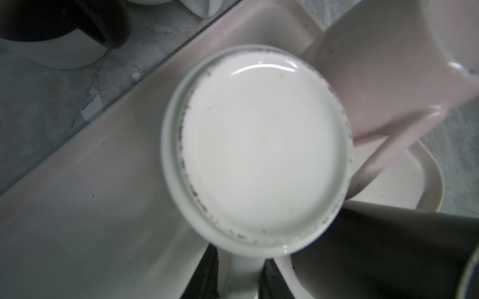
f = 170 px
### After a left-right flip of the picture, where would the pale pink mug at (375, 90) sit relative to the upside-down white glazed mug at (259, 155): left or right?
left

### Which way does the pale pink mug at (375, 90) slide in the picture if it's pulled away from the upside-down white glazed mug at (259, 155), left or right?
right

